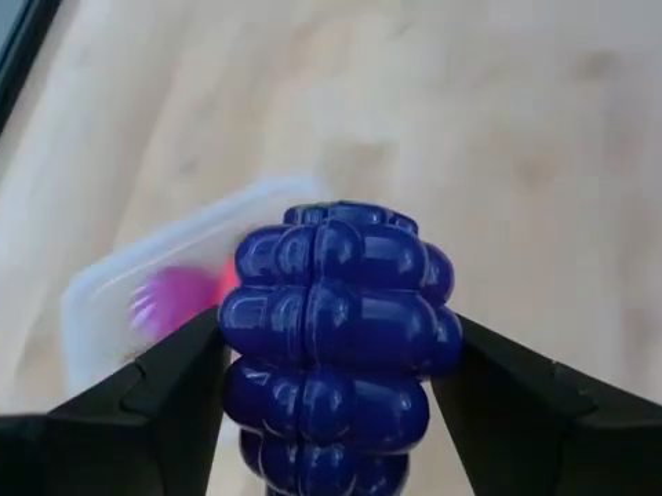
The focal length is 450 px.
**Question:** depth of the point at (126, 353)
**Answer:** roughly 26.8 centimeters

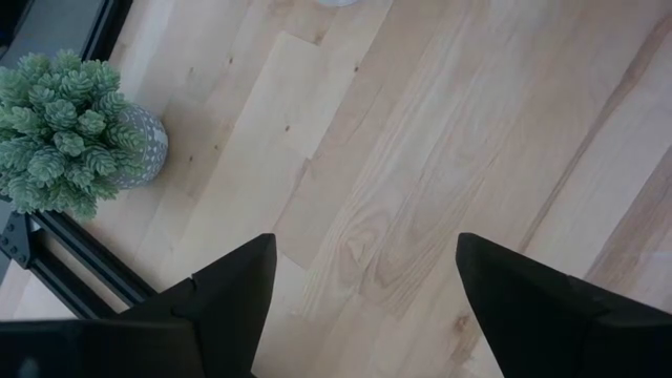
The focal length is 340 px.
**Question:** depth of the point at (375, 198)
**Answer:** roughly 29.9 centimeters

